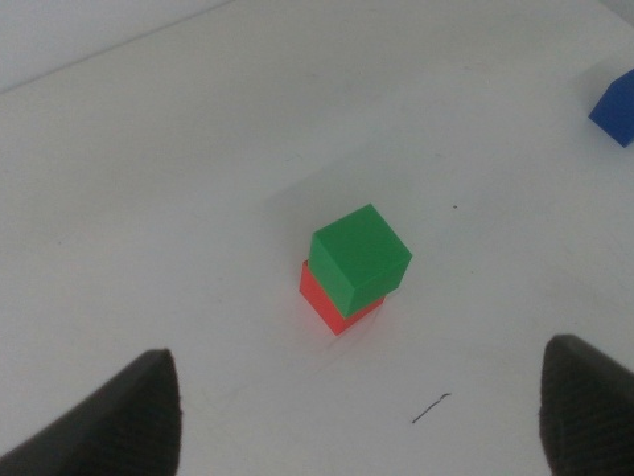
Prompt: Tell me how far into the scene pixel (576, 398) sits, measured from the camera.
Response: 101 mm.

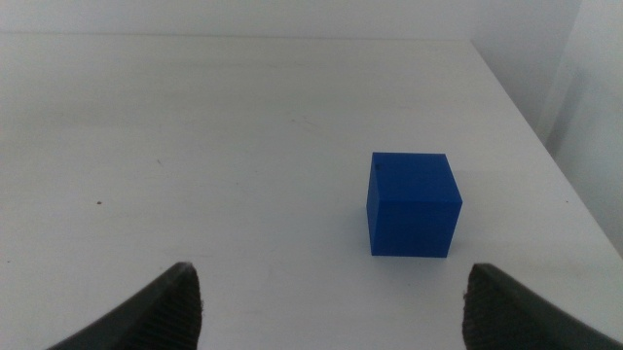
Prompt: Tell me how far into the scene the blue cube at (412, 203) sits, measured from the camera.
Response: 271 mm.

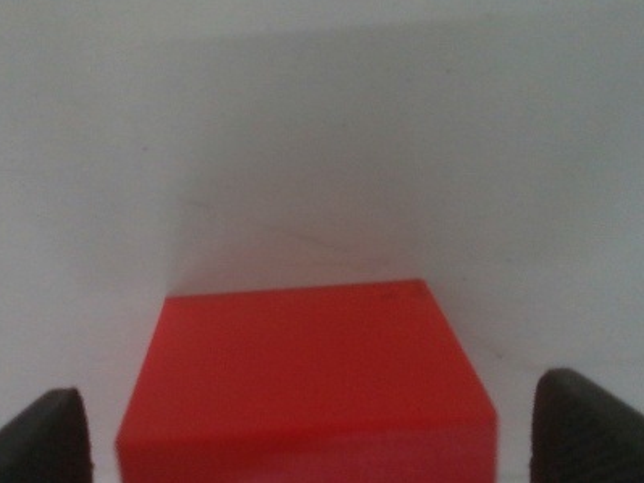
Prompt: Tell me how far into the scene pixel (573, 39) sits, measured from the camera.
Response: 136 mm.

